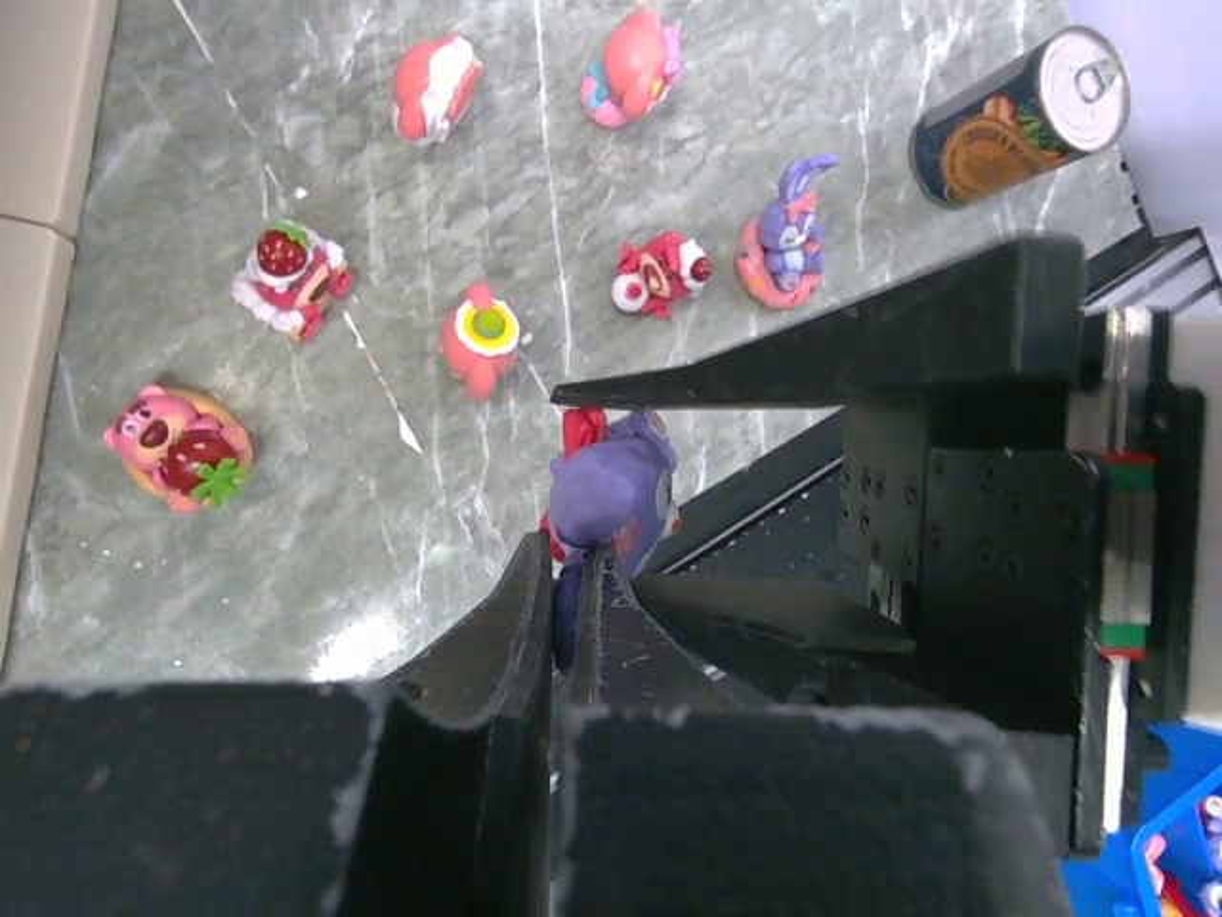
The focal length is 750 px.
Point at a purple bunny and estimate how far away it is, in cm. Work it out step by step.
Pixel: (787, 230)
Endpoints: (783, 291), (801, 161)
Size in pixels = √((801 − 783)² + (291 − 161)²) = 131 px
True size ≈ 8.0 cm
Depth = focal length × true size ÷ size in pixels = 750 × 8.0 ÷ 131 = 45.8 cm
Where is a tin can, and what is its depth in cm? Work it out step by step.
Pixel: (1051, 109)
Endpoints: (991, 75), (1049, 171)
Size in pixels = √((1049 − 991)² + (171 − 75)²) = 112 px
True size ≈ 7.1 cm
Depth = focal length × true size ÷ size in pixels = 750 × 7.1 ÷ 112 = 47.5 cm
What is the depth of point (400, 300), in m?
0.414
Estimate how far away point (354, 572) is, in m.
0.407
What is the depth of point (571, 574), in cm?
12.3
